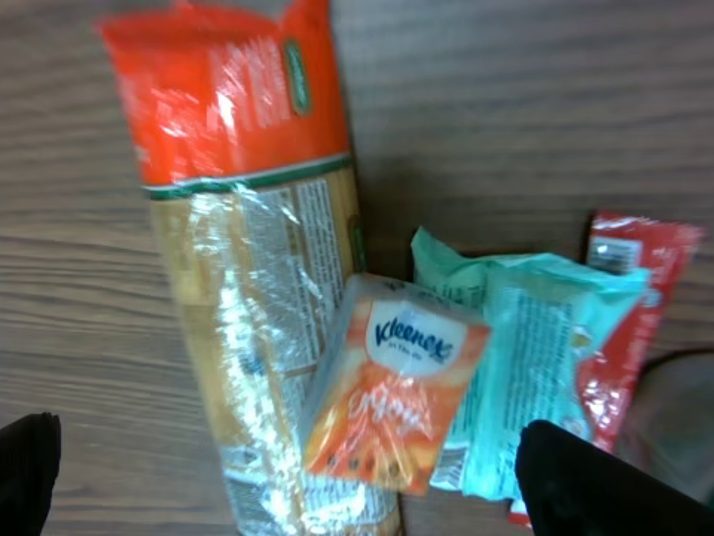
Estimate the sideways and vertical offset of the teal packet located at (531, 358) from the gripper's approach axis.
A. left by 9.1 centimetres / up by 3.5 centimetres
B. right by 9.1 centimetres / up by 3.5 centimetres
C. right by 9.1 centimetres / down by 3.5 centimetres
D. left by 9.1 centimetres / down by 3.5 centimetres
C
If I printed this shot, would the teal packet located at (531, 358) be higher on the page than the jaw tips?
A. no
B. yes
B
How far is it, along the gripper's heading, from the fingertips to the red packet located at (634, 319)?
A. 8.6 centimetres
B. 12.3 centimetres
A
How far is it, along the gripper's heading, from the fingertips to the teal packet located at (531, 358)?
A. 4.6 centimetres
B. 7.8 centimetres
B
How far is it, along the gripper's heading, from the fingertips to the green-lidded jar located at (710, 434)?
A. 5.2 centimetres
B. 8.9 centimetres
A
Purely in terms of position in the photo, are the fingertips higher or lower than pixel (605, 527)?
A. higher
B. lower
A
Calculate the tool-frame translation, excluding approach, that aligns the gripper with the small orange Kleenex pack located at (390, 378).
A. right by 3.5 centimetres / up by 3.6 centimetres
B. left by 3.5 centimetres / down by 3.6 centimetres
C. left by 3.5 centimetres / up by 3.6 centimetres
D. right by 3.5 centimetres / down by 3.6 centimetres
D
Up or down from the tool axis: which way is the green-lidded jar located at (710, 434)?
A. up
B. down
B
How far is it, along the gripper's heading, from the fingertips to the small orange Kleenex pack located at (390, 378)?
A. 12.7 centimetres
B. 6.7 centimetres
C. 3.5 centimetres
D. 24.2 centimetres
B
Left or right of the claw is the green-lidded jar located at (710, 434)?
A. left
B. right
B
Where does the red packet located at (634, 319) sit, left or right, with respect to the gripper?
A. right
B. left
A
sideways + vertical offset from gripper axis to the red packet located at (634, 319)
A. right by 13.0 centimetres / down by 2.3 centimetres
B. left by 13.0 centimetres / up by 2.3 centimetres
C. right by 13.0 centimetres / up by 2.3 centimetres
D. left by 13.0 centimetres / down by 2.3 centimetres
A
